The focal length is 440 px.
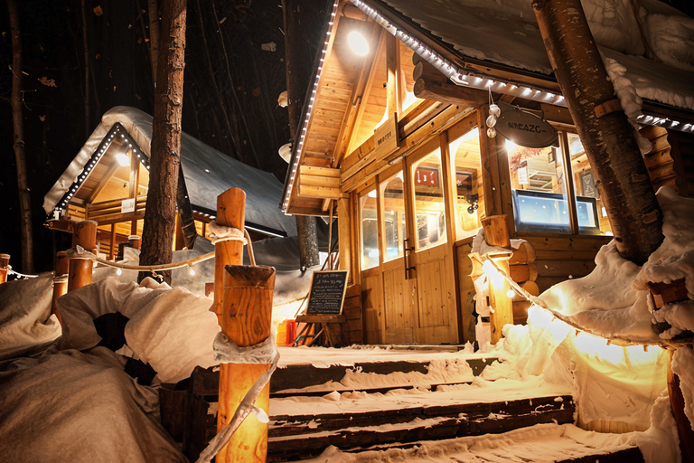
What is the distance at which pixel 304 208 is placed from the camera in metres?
10.4

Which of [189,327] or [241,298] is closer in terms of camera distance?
[241,298]

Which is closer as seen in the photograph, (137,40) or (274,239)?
(274,239)

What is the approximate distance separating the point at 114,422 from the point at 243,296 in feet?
4.14

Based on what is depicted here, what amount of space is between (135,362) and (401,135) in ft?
17.5

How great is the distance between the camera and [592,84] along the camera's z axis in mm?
3289

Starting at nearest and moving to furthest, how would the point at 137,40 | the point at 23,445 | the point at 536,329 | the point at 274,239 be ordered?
the point at 23,445
the point at 536,329
the point at 274,239
the point at 137,40

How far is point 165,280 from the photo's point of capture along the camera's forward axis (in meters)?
6.26

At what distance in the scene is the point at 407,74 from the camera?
24.0 feet

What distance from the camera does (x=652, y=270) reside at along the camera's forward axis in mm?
2447

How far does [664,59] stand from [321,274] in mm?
6826

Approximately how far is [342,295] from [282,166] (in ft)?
54.7

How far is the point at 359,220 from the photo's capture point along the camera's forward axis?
8773mm

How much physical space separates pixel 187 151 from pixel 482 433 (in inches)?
553

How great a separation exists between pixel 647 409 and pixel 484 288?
1.94 m

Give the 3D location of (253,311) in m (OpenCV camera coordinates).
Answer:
(-0.43, 0.37, 2.03)

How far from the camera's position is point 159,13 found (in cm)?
1509

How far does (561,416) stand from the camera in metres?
3.29

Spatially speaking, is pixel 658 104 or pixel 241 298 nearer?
pixel 241 298

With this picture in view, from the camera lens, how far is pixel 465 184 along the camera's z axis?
274 inches

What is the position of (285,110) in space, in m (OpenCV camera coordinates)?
(-3.23, -6.30, 22.88)

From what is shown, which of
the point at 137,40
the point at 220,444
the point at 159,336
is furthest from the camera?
the point at 137,40

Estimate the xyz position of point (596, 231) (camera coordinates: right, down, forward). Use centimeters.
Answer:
(349, 1, 612)
